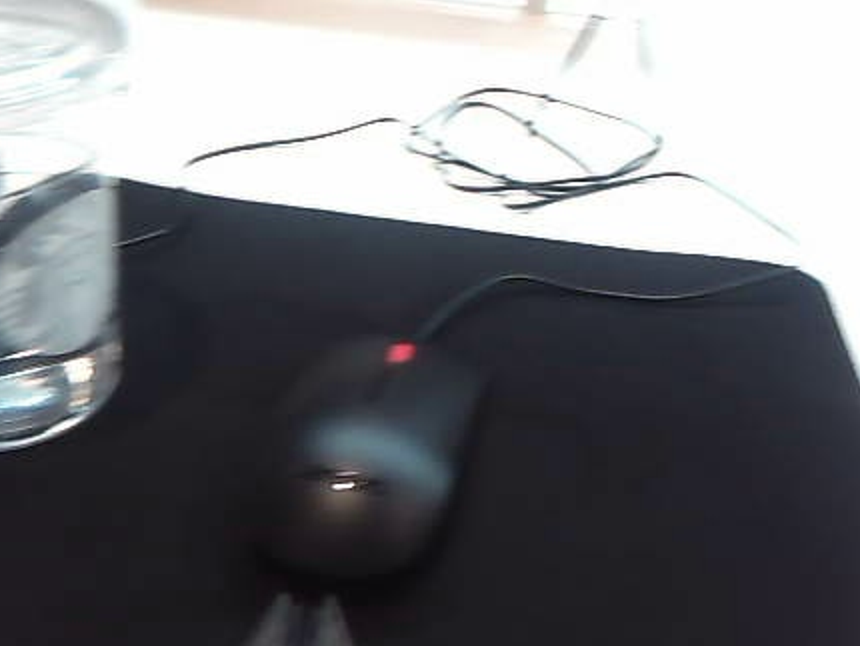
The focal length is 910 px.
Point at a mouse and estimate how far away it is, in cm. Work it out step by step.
Location: (365, 465)
Endpoints: (276, 433), (455, 484)
Size in the image = √((455 − 276)² + (484 − 433)²) = 186 px
True size ≈ 5.4 cm
Depth = focal length × true size / size in the image = 910 × 5.4 / 186 = 26.4 cm
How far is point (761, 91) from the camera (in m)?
0.582
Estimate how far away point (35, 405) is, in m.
0.284
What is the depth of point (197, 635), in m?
0.238
